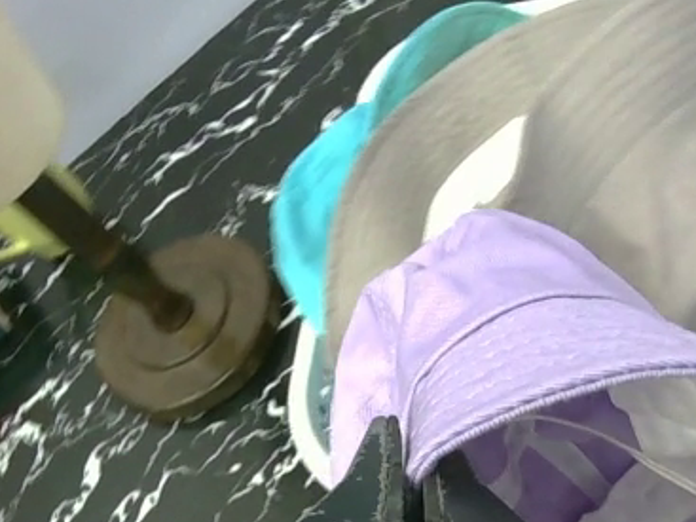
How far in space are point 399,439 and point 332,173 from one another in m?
0.358

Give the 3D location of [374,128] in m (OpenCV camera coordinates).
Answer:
(0.017, -0.077, 0.449)

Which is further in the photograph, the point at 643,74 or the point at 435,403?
the point at 643,74

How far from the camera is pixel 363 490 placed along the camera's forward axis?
0.101 metres

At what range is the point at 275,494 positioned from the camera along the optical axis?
1.591ft

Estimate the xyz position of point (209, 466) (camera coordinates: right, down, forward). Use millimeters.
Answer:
(-96, 143, 518)

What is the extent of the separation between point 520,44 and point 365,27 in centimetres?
31.9

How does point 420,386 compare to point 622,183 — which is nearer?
point 420,386

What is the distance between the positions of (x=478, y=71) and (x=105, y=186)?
1.420ft

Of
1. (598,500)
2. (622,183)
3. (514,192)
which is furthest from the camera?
(622,183)

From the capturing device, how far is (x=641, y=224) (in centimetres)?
32.3

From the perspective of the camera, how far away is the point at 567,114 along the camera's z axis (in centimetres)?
33.4

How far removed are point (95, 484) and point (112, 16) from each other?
17.84 inches

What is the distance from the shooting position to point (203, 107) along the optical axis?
0.748 metres

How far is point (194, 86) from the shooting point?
0.775 metres

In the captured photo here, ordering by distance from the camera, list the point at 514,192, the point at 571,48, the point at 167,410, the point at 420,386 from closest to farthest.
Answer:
the point at 420,386 → the point at 514,192 → the point at 571,48 → the point at 167,410

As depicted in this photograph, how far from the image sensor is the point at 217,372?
21.06 inches

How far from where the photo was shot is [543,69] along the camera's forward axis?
0.420 meters

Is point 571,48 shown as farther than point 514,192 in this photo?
Yes

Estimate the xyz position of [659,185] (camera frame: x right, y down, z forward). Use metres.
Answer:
(0.140, -0.035, 0.328)

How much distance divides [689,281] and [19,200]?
0.365 m

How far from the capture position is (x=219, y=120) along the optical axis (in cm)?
72.9

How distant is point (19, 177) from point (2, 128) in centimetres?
2.8
